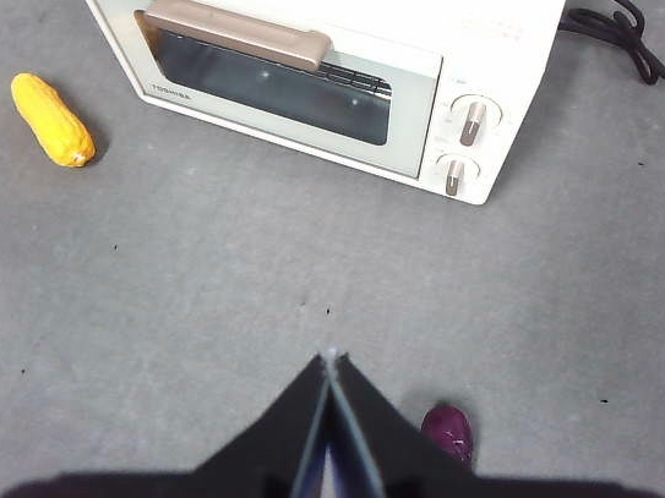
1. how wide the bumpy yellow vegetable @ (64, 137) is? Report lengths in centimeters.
4.0 centimeters
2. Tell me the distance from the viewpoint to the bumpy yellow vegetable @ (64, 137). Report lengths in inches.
21.2 inches
